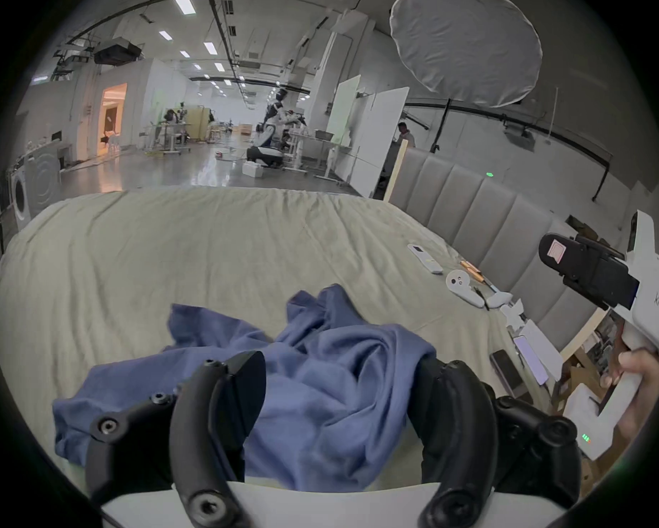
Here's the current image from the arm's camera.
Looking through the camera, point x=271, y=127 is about 302 cm away.
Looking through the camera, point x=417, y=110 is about 690 cm away.
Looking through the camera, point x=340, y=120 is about 323 cm away.
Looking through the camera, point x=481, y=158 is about 473 cm away.
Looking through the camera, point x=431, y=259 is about 56 cm away.
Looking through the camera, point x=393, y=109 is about 209 cm away.
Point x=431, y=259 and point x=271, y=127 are 372 cm apart.
